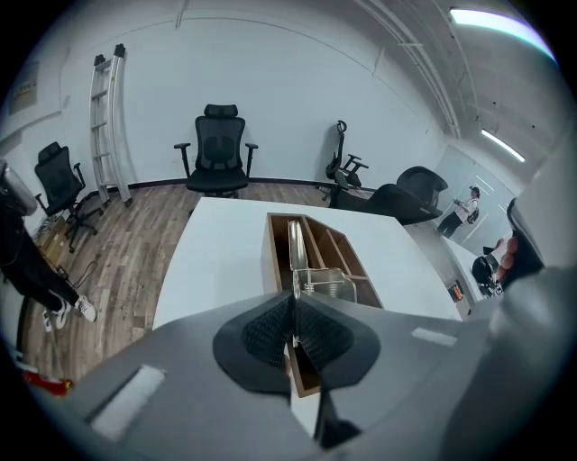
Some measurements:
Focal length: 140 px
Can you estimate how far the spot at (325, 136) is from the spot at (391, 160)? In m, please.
5.69 metres
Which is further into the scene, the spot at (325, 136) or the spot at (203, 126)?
the spot at (325, 136)
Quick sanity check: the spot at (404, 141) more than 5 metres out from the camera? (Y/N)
Y
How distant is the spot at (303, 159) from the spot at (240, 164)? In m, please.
3.20 metres
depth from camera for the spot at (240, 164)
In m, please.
4.06 metres
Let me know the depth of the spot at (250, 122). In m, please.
4.25 metres
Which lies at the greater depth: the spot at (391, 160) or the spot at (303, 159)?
the spot at (391, 160)
